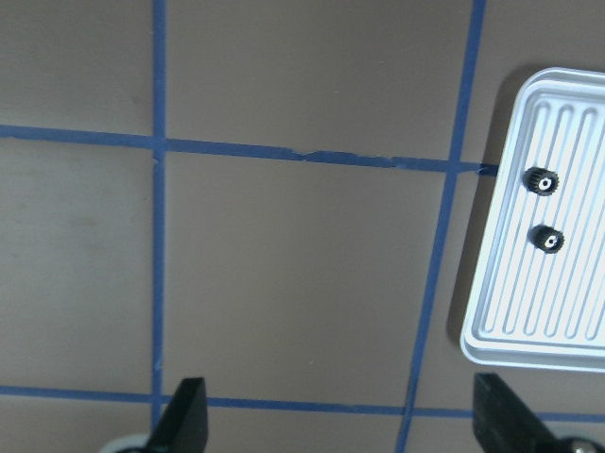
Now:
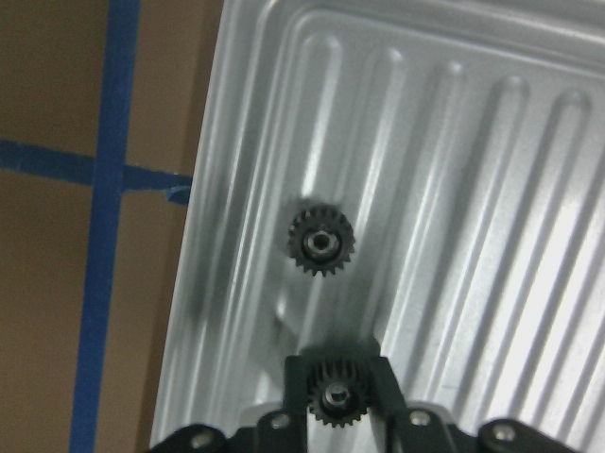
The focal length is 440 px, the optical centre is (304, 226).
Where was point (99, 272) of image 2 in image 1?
[446, 207]
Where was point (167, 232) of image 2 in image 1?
[475, 187]
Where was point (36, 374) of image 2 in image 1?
[415, 255]
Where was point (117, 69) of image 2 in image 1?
[459, 124]
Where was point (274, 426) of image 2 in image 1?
on the gripper
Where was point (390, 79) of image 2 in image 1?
[567, 116]
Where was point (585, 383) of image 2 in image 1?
out of view
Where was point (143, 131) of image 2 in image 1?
[468, 147]
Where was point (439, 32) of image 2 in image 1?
[586, 97]
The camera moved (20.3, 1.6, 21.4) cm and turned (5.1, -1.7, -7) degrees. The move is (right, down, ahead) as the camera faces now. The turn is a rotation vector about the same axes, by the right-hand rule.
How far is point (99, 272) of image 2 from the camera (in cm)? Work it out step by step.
Match in image 1: (446, 207)
Lens distortion: small
Corrected for the turn = (446, 207) rotated by (-5.1, 1.7, 7) degrees = (460, 265)
Shift in x = 460 - 99 = 361 px
Pixels from centre = 460 - 304 = 156 px
Depth = (focal length * move right - pixels from centre * move ahead) / shift = (440 * 20.3 - 156 * 21.4) / 361 = (8932 - 3338.4) / 361 = 5593.6 / 361 = 15.5 cm
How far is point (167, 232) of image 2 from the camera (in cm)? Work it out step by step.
Match in image 1: (475, 187)
Lens distortion: small
Corrected for the turn = (475, 187) rotated by (-5.1, 1.7, 7) degrees = (491, 248)
Shift in x = 491 - 167 = 324 px
Pixels from centre = 491 - 304 = 187 px
Depth = (focal length * move right - pixels from centre * move ahead) / shift = (440 * 20.3 - 187 * 21.4) / 324 = (8932 - 4001.8) / 324 = 4930.2 / 324 = 15.2 cm
